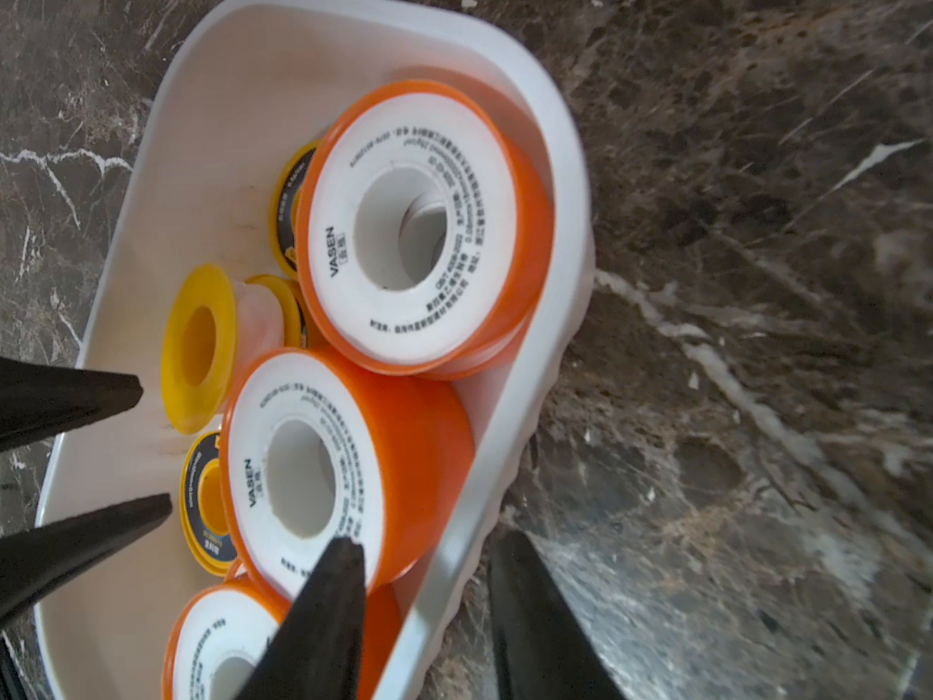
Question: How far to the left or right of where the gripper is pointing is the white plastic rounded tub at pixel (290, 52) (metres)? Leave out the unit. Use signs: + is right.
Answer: -0.047

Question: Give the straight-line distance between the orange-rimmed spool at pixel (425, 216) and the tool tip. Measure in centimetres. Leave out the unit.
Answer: 8.0

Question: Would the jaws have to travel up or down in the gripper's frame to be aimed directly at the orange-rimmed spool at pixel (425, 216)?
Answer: up

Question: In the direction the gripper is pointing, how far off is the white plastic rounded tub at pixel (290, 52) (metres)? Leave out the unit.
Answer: 0.112

